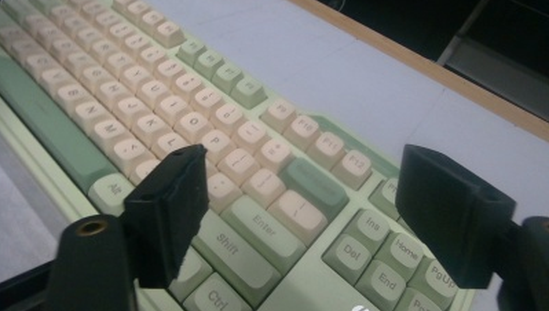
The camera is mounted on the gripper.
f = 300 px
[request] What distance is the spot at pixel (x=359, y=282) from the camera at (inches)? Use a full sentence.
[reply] The camera is separated from the spot at pixel (x=359, y=282) by 5.3 inches.
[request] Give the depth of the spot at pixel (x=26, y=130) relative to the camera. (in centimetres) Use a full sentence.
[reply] From the viewpoint of this photo, the spot at pixel (x=26, y=130) is 15.8 centimetres away.
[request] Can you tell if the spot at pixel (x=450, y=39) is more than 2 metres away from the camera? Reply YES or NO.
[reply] NO
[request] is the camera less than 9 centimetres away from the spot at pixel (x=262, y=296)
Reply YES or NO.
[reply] NO
